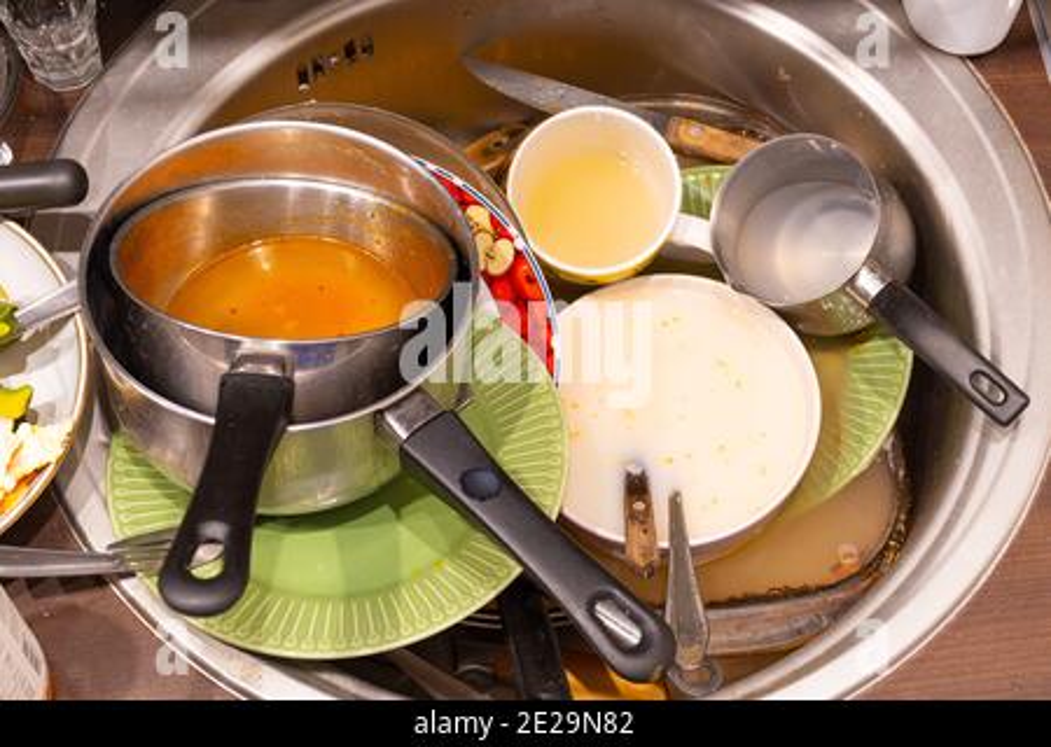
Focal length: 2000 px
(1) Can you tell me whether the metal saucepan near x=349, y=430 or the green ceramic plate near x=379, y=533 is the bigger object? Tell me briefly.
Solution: bigger is the metal saucepan
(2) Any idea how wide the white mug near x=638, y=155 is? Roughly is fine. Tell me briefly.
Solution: Looks like 91 mm.
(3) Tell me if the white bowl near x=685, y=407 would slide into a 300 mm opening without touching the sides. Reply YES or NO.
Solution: YES
